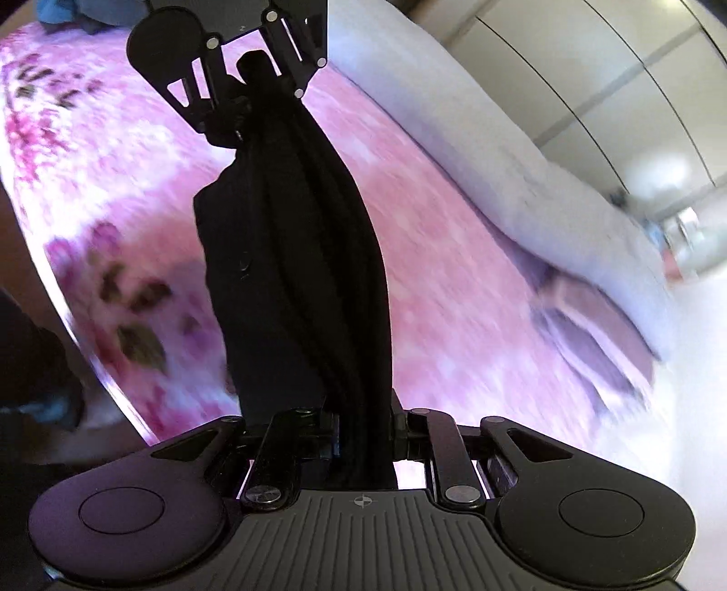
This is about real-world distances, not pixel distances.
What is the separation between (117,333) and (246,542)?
36.5cm

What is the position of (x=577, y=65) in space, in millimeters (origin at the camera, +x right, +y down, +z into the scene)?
(1151, -1379, 1208)

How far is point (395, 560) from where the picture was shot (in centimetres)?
4.1

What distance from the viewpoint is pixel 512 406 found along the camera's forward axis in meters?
0.525

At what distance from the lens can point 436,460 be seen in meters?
0.069

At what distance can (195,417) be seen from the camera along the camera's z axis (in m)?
0.317

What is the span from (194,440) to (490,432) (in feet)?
0.249

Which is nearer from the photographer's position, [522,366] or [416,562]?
[416,562]

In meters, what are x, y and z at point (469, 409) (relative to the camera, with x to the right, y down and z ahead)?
(0.149, 0.136, 0.469)

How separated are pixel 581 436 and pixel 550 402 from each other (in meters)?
0.157

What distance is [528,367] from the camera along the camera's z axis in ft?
1.931

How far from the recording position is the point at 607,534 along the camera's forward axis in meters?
0.037

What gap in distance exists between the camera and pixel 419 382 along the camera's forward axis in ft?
1.433

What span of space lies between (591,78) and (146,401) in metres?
2.204

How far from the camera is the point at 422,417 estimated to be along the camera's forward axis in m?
0.097

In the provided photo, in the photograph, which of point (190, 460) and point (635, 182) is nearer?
point (190, 460)

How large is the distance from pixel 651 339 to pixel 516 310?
41.2 cm

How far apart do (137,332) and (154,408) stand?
8.7cm

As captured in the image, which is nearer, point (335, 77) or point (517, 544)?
point (517, 544)

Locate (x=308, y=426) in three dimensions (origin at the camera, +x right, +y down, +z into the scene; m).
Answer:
(-0.017, 0.031, 0.090)

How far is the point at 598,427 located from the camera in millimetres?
680

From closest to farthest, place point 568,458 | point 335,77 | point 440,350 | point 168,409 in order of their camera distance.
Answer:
1. point 568,458
2. point 168,409
3. point 440,350
4. point 335,77

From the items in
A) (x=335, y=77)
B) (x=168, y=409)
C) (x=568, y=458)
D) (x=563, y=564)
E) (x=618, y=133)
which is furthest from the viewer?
(x=618, y=133)
